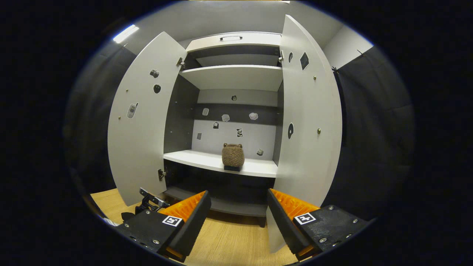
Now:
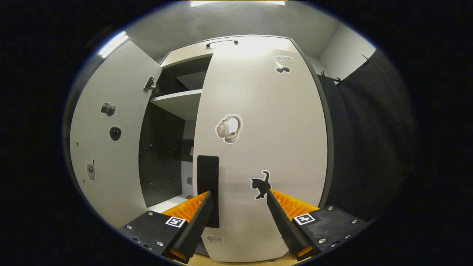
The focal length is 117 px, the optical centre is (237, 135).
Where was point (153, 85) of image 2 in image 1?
[182, 63]
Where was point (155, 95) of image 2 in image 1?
[182, 69]
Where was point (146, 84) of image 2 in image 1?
[178, 61]
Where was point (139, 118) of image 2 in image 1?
[171, 82]
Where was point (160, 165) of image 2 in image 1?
[179, 119]
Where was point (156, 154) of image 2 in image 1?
[178, 110]
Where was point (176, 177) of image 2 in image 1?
[189, 132]
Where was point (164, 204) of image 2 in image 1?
[176, 151]
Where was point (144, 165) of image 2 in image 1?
[169, 115]
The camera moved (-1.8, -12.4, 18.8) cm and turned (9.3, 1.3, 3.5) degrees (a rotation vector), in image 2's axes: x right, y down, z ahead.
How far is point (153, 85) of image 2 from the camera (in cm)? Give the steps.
Same point in image 1: (182, 63)
Lens distortion: too large to triangulate
Estimated depth ≈ 29.4 cm
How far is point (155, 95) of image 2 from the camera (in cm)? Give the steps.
Same point in image 1: (182, 69)
Lens distortion: too large to triangulate
Estimated depth ≈ 32.6 cm
